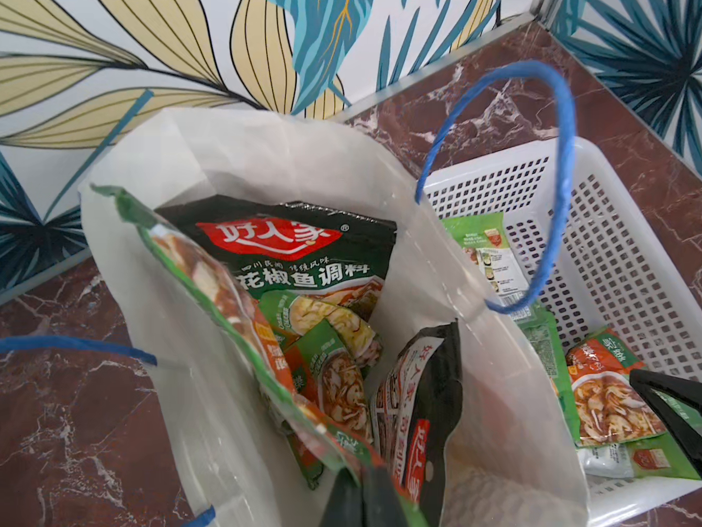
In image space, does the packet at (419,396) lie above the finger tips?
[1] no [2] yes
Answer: [2]
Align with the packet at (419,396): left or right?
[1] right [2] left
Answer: [1]
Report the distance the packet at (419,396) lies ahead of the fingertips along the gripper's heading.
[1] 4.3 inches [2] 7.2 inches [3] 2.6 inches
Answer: [1]
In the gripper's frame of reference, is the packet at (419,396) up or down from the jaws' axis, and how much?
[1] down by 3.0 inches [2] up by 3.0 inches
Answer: [1]
